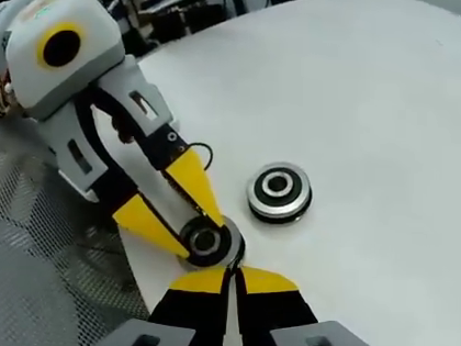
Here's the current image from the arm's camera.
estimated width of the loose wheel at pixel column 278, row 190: 4.1 centimeters
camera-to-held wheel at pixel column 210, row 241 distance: 13.1 centimeters
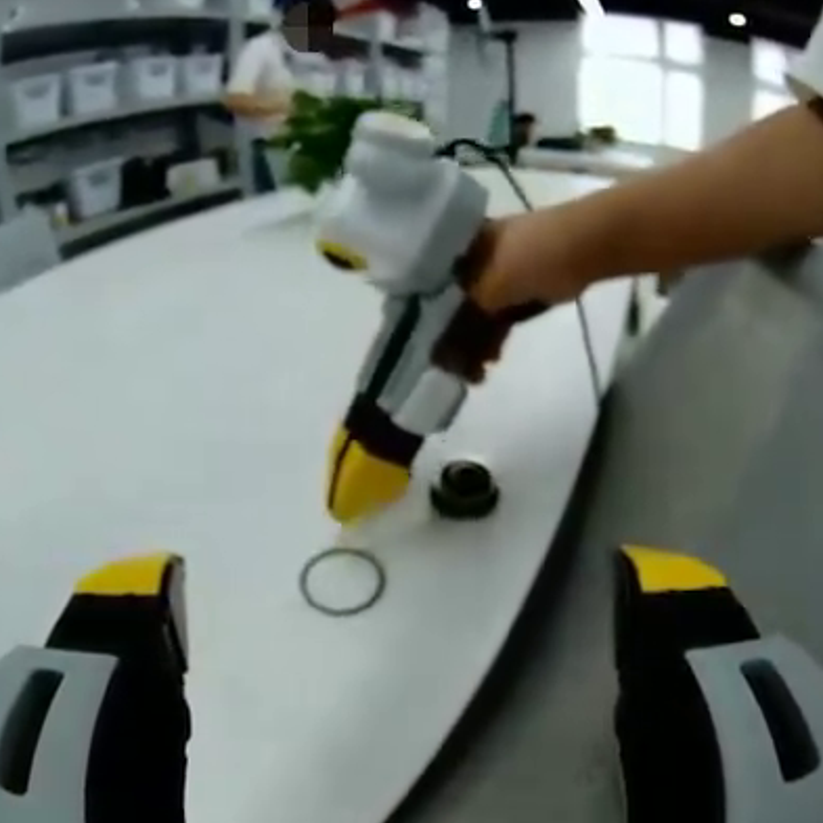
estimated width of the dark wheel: 3.8 centimeters
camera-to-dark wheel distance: 25.0 centimeters
